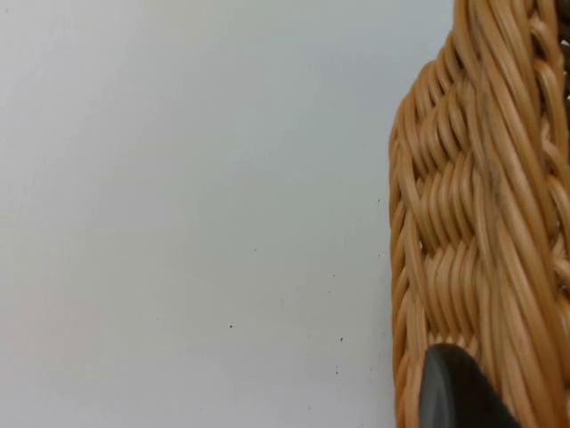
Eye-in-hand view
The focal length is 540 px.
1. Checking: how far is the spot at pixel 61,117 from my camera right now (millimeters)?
229 millimeters.
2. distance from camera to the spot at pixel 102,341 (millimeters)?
217 millimeters.
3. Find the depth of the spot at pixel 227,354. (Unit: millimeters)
238 millimeters.
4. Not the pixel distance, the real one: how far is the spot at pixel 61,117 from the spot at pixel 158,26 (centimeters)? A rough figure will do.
6 centimeters.
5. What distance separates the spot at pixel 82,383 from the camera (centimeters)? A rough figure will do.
21 centimeters.
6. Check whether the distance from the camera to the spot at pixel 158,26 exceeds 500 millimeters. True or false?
False.
